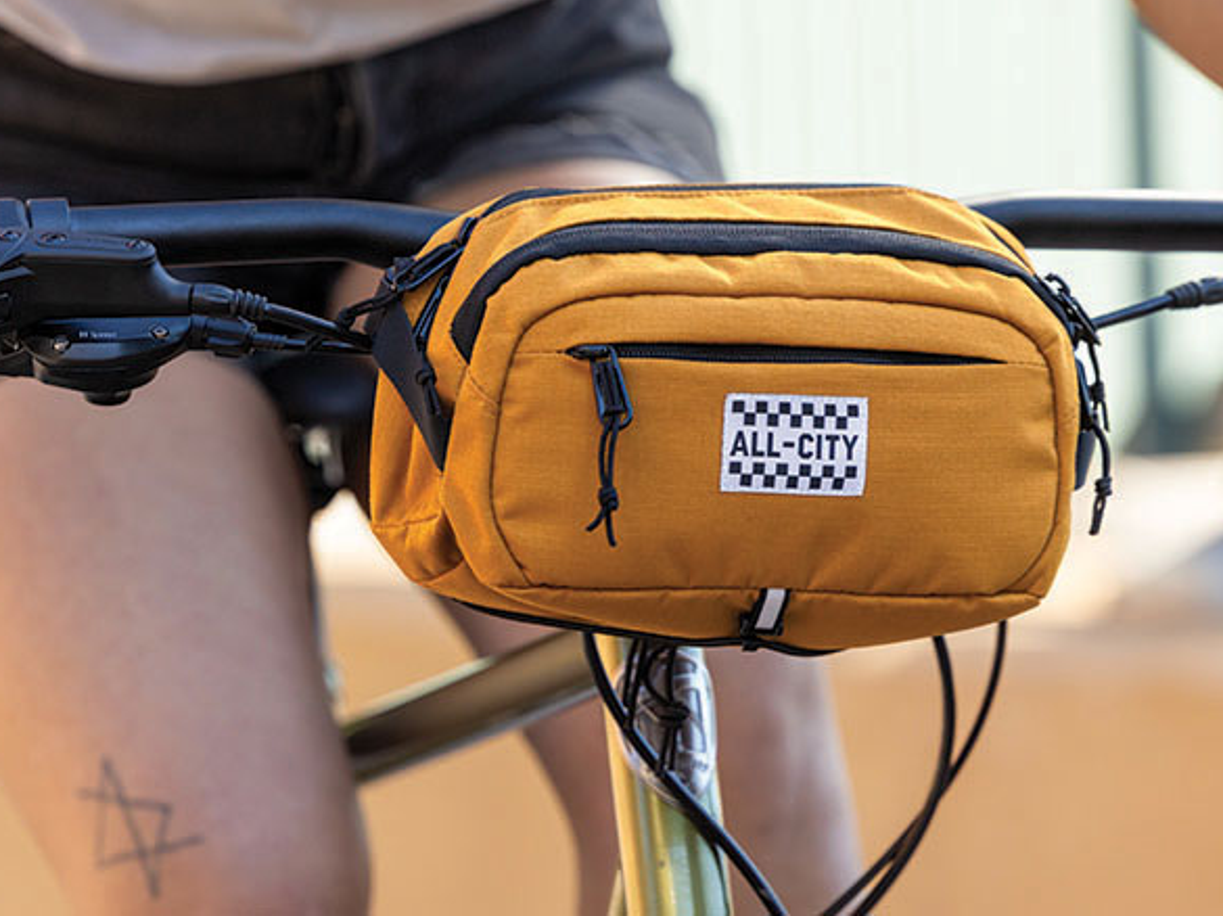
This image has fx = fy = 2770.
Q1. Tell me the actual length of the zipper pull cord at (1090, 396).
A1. 8.5 cm

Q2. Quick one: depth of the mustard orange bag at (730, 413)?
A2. 84.3 cm

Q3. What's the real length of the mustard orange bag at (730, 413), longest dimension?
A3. 22.4 cm

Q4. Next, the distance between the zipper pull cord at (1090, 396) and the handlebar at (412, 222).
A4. 24.3 cm

